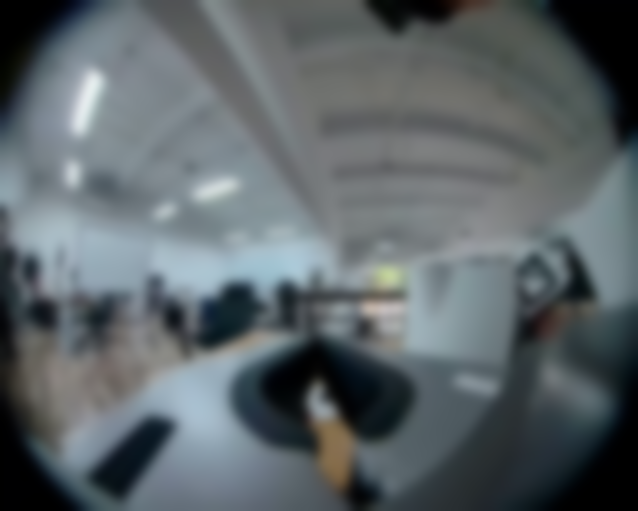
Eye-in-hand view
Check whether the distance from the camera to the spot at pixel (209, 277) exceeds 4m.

Yep.

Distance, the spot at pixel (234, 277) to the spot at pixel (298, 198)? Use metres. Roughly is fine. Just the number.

5.6

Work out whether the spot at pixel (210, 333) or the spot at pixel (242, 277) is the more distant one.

spot at pixel (242, 277)

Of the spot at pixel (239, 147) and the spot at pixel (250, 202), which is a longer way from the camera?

spot at pixel (250, 202)

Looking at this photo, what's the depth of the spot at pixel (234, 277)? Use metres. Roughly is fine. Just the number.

6.0

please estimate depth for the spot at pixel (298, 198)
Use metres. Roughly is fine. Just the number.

1.9

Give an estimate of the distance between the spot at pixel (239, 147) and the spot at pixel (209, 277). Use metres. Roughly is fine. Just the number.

5.7

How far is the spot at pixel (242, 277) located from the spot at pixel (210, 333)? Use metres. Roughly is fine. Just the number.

5.3

